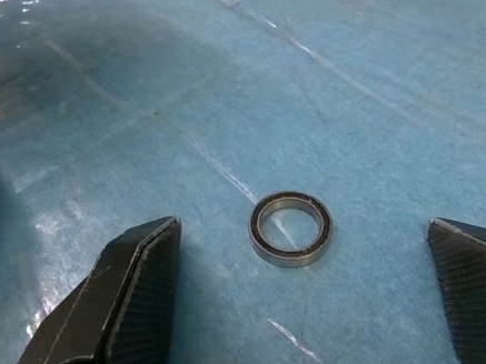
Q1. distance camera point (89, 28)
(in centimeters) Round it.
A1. 18cm

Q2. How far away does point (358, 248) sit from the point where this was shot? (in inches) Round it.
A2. 4in

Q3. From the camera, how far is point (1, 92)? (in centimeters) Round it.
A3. 16cm

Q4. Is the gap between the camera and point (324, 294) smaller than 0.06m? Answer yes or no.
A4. No

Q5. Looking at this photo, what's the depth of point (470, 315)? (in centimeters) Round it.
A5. 8cm

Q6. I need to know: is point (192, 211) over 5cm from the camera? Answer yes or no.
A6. Yes

